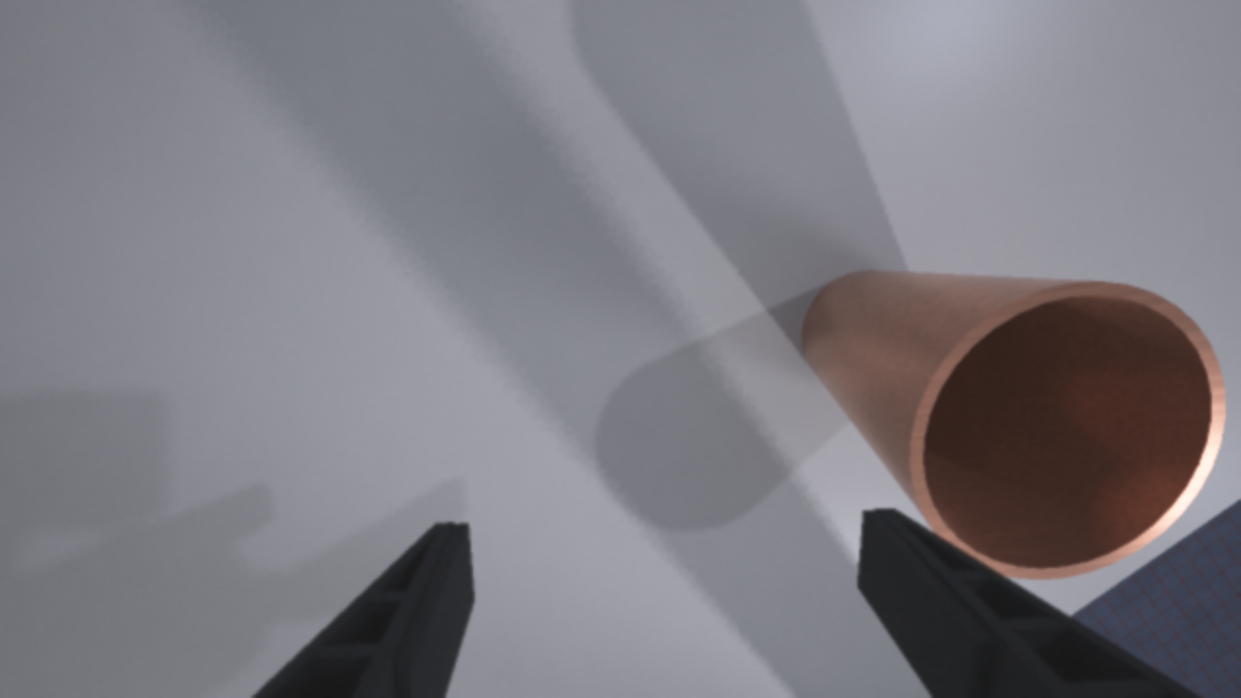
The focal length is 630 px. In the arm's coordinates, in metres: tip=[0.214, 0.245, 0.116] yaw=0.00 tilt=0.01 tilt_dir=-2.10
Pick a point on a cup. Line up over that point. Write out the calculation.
Cup: pixel (1024, 408)
Where the gripper would land: (628, 341)
Offset right in the picture ≈ 0.120 m
Offset up in the picture ≈ -0.010 m
Picture right, in the arm's axes = (cos(yaw), sin(yaw)) = (cos(0.00), sin(0.00)) = (1.000, 0.000)
Picture up, in the arm's axes = (-sin(yaw), cos(yaw)) = (0.000, 1.000)
Move = offset right · picture right + offset up · picture up = 0.120 · (1.000, 0.000) + (-0.010) · (0.000, 1.000) = (0.120, -0.010) m
Target = tip + move = (0.214, 0.245) + (0.120, -0.010) = (0.334, 0.235) m
Distance to move = √(0.120² + (-0.010)²) = 0.120 m
Lined up to begin with (within 0.02 m)? 0.120 ≥ 0.02, so no
